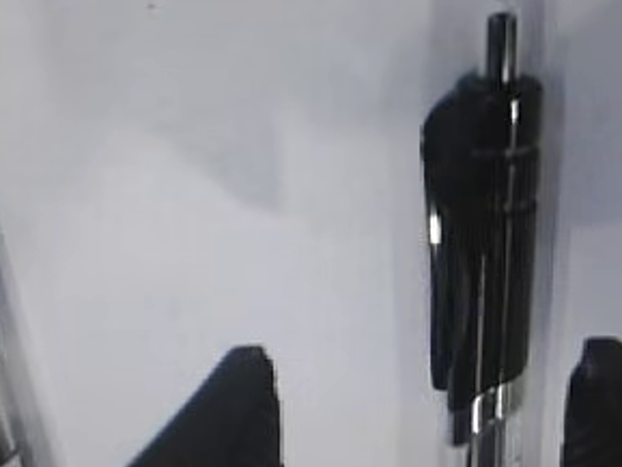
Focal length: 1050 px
Q: Judging from the image, how far is pixel (326,192) from pixel (493,59)?
A. 6.1 centimeters B. 11.0 centimeters C. 19.9 centimeters D. 3.3 centimeters
A: D.
Q: Tell me how far into the scene pixel (326,192) sits, measured from the camera.
A. 27.9 centimeters B. 92.4 centimeters C. 50.8 centimeters D. 15.3 centimeters
A: D.
Q: Okay, pixel (493,59) versus pixel (13,259): which one's closer to the camera?
A. pixel (493,59) B. pixel (13,259)
A: A.
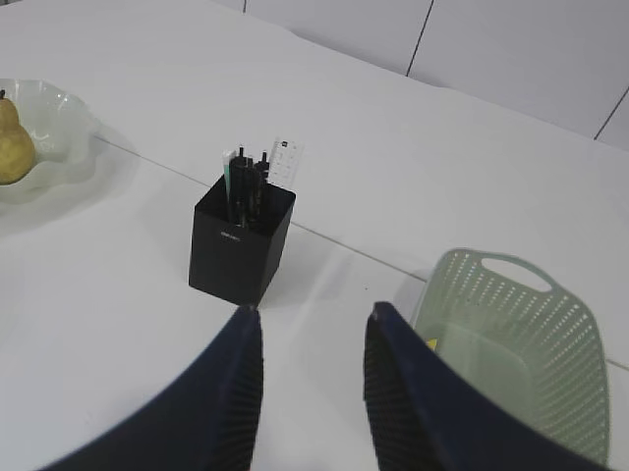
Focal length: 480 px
Q: Judging from the image, how far is pixel (75,107) from pixel (233,86)?
A. 52.8 centimeters B. 28.8 centimeters
A: B.
Q: Tell me how far into the scene pixel (75,107) sits, measured from the camera.
A. 60.2 centimeters B. 13.4 centimeters C. 28.4 centimeters D. 127.7 centimeters
A: A.
Q: Okay, pixel (377,392) versus pixel (568,153): which one's closer to the camera?
A. pixel (377,392) B. pixel (568,153)
A: A.
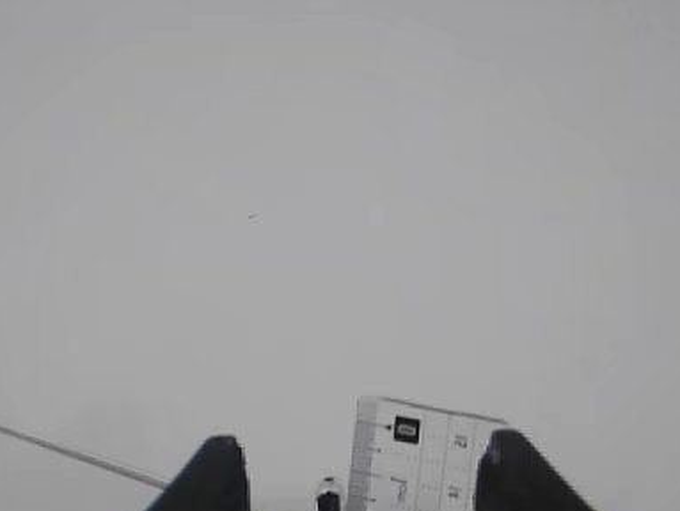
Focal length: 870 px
Q: Judging from the image, how far is pixel (494,364) from pixel (240,199)?
A. 26.8 centimeters B. 18.2 centimeters C. 12.4 centimeters
A: B.
Q: Tell me how far into the scene pixel (494,364) sits, measured from the camera.
A. 78.9 centimeters B. 36.9 centimeters
A: B.
Q: Okay, pixel (402,2) versus pixel (672,178): which one's closer to the camera?
A. pixel (672,178) B. pixel (402,2)
A: A.
